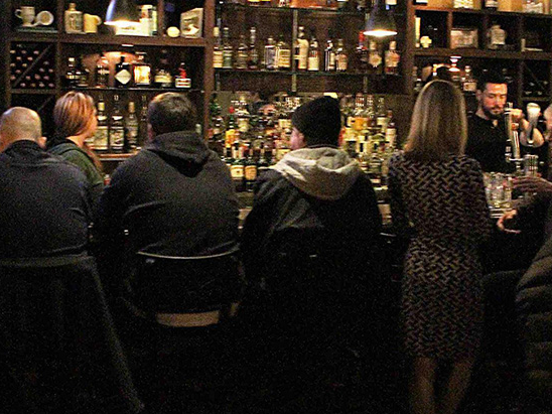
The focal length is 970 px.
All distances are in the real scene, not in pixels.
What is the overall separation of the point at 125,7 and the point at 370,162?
2.48 meters

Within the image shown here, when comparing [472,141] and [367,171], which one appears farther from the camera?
[367,171]

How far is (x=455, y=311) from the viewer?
375 cm

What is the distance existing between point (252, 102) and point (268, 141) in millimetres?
374

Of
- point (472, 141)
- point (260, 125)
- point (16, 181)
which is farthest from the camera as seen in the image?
point (260, 125)

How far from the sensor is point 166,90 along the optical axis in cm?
685

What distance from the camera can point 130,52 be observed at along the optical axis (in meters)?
6.90

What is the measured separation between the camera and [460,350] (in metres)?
3.78

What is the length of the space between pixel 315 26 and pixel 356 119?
796 millimetres

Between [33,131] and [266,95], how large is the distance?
3763 mm

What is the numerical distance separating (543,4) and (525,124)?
1.34 meters

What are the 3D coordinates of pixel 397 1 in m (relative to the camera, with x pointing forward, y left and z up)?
(7.52, -0.95, 1.61)

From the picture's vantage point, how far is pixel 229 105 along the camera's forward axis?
721 centimetres

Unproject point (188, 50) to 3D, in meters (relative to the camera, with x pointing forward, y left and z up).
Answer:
(7.05, 0.63, 1.13)

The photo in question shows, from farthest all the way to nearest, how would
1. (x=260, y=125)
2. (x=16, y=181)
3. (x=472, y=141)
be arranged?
1. (x=260, y=125)
2. (x=472, y=141)
3. (x=16, y=181)

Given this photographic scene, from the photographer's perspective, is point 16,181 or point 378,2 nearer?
point 16,181

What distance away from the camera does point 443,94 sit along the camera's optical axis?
3.68m

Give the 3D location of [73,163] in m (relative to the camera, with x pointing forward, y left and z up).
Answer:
(4.14, 0.85, 0.18)

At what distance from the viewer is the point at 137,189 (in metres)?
3.67

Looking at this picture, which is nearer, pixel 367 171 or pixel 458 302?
pixel 458 302

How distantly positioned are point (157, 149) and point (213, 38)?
321cm

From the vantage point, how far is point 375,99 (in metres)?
7.64

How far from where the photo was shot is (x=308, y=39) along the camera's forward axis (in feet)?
24.4
